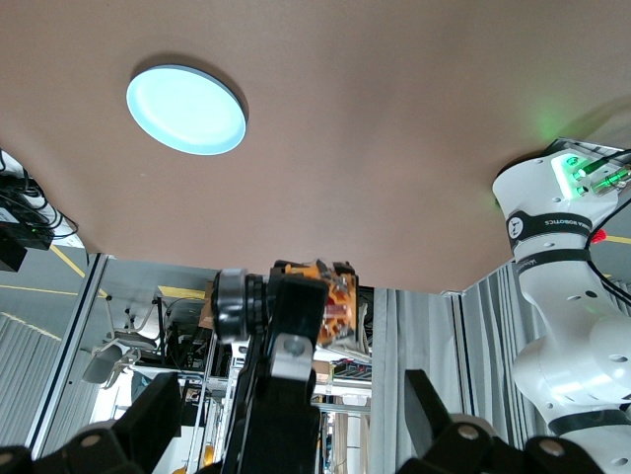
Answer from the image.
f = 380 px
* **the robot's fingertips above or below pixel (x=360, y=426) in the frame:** Above.
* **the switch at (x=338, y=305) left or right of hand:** Right.
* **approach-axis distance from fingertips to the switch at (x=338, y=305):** 18.6 centimetres.
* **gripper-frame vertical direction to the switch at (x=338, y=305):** Down.
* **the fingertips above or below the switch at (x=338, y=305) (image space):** Below.
